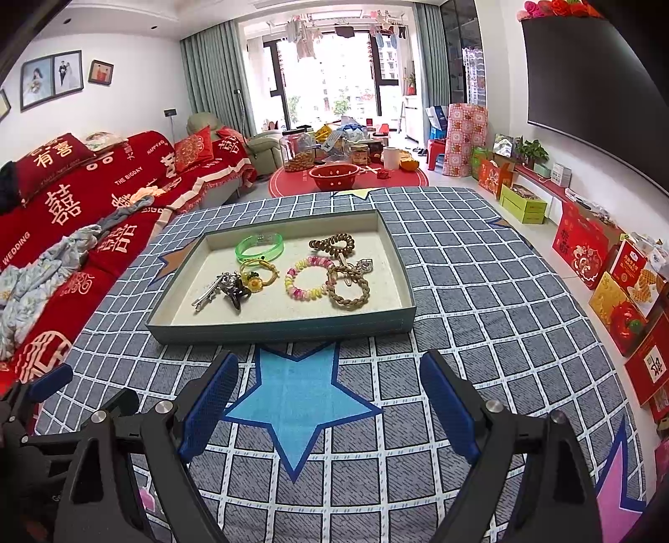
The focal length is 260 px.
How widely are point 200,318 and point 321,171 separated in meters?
0.796

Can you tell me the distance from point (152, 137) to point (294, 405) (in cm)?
254.8

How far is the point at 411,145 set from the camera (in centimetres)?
348.8

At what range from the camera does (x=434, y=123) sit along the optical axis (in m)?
2.459

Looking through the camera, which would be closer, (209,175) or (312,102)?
(209,175)

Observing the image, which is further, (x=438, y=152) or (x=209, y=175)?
(x=438, y=152)

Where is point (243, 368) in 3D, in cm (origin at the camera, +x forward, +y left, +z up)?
(22.9, 8.1, -8.0)

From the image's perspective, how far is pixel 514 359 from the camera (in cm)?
19.3

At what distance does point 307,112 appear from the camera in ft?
12.749

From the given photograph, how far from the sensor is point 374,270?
31.9 cm

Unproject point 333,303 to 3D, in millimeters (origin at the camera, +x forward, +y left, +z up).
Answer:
(280, -7, -20)

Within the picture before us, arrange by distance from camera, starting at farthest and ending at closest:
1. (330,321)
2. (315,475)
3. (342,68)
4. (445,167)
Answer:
(342,68) → (445,167) → (330,321) → (315,475)

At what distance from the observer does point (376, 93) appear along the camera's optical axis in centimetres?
362.1

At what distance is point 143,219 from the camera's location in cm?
99.6

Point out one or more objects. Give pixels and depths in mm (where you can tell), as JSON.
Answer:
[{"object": "shallow teal tray", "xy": [284, 329], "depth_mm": 232}, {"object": "pink-yellow bead bracelet", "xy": [307, 281]}, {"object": "green bangle", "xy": [259, 247]}, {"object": "brown coil tie", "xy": [332, 244]}, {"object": "brown braided bracelet", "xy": [349, 287]}, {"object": "low red table", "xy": [296, 183], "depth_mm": 1017}]

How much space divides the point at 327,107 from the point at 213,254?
4.640m

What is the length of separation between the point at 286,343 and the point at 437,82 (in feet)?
11.874

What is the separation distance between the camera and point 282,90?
3.576 m
